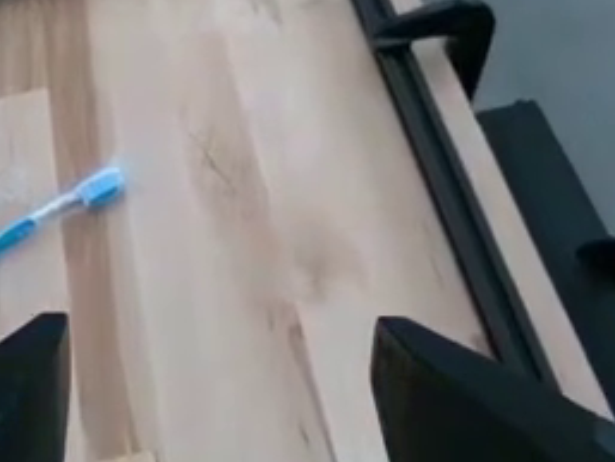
Estimate the distance between the camera and pixel (247, 53). around 54.9 cm
Find the distance between pixel (386, 99) and the camera. around 53.2 cm
Quick check: how far is pixel (128, 300) from pixel (99, 453)? around 9.1 cm
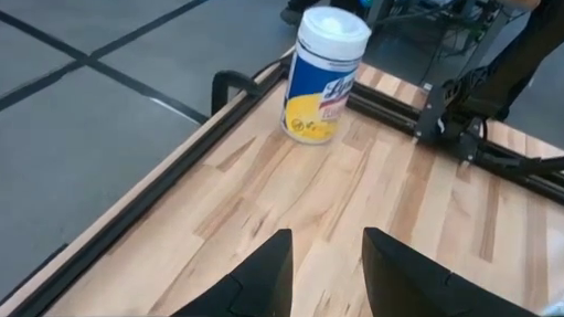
Estimate the distance between the camera and pixel (63, 210). around 145.5 cm
Find the distance between pixel (145, 222) and the camera. around 50.5 cm
Quick check: how far is pixel (339, 128) from pixel (63, 210)? around 126.8 cm
